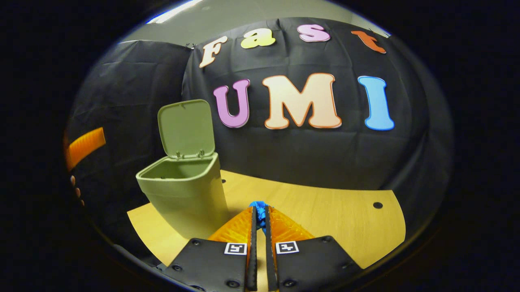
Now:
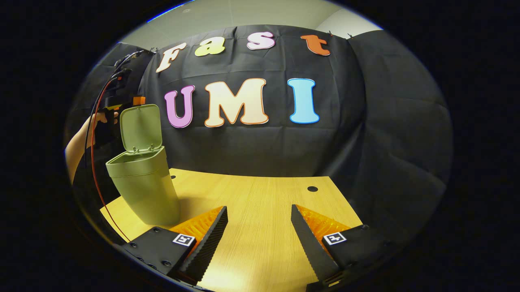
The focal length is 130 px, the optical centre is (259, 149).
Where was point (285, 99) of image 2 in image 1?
[359, 100]
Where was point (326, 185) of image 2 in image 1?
[390, 201]
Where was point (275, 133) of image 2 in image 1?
[348, 139]
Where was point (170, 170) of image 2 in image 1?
[221, 172]
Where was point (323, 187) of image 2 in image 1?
[387, 203]
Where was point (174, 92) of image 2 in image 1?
[225, 88]
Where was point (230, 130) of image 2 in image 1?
[296, 133]
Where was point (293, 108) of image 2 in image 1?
[368, 111]
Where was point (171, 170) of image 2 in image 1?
[221, 173]
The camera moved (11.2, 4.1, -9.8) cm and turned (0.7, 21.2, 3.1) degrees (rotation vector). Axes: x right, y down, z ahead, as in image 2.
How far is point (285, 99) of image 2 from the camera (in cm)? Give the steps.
In image 1: (359, 100)
Lens distortion: too large to triangulate
Depth by eye ≈ 65.3 cm
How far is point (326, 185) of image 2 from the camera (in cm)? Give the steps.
In image 1: (390, 201)
Lens distortion: too large to triangulate
Depth by eye ≈ 64.9 cm
